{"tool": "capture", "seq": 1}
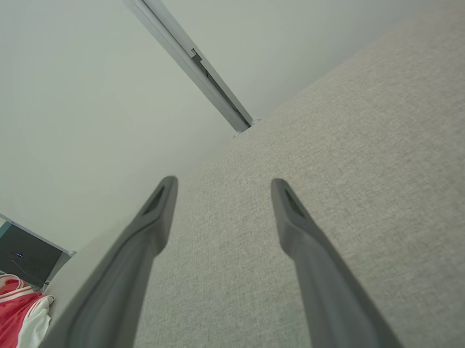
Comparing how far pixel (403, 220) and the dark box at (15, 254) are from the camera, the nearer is pixel (403, 220).
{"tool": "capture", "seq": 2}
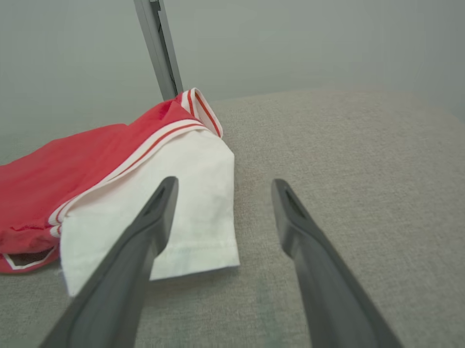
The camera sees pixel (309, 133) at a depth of 11 inches.
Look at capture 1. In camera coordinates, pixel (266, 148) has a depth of 12 inches.
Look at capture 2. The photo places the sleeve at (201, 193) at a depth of 6 inches.
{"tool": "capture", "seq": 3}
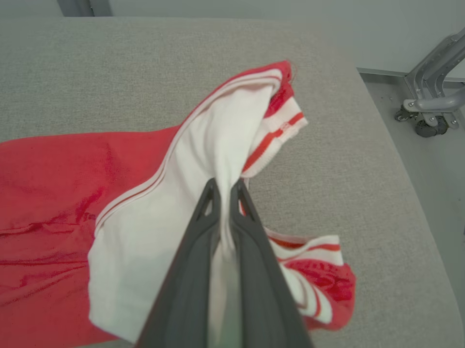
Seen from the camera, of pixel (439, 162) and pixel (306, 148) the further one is pixel (439, 162).
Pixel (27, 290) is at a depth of 6 inches.
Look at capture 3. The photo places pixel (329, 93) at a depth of 12 inches.
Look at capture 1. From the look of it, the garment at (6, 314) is 16 inches from the camera.
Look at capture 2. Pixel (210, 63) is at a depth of 24 inches.
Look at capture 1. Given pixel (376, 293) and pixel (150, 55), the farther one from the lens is pixel (150, 55).
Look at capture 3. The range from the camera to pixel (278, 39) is 13 inches.
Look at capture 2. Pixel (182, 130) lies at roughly 7 inches from the camera.
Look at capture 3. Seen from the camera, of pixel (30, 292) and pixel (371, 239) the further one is pixel (371, 239).
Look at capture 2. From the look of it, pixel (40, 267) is 7 inches from the camera.
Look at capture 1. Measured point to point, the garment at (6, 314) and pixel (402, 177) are 25 inches apart.
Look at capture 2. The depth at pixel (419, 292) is 6 inches.
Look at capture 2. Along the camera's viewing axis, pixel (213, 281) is 6 inches out.
